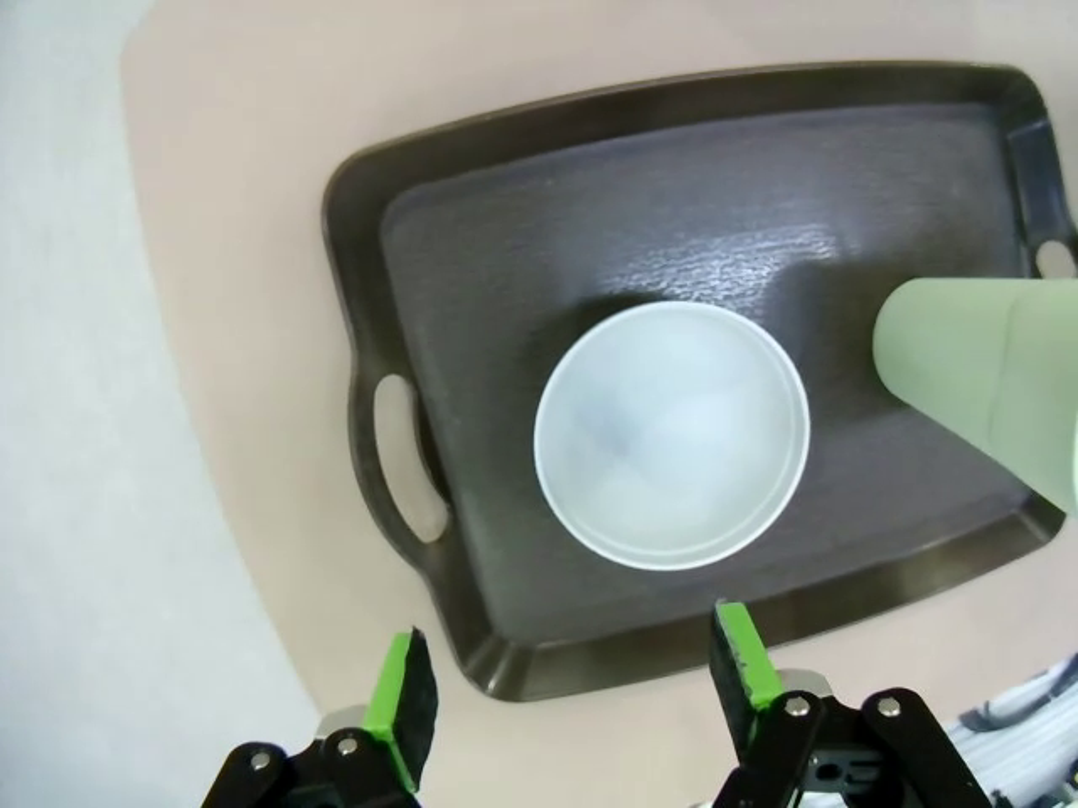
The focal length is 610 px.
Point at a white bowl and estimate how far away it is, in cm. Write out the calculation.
Location: (671, 419)
Opposite edges: (672, 302), (672, 569)
Apparent size = 569 − 302 = 267 px
True size ≈ 12.1 cm
Depth = focal length × true size ÷ apparent size = 610 × 12.1 ÷ 267 = 27.6 cm
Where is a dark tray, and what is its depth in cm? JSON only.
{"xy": [772, 194], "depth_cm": 27.5}
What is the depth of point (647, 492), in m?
0.286
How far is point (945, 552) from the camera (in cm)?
32.8
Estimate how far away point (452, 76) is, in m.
0.252
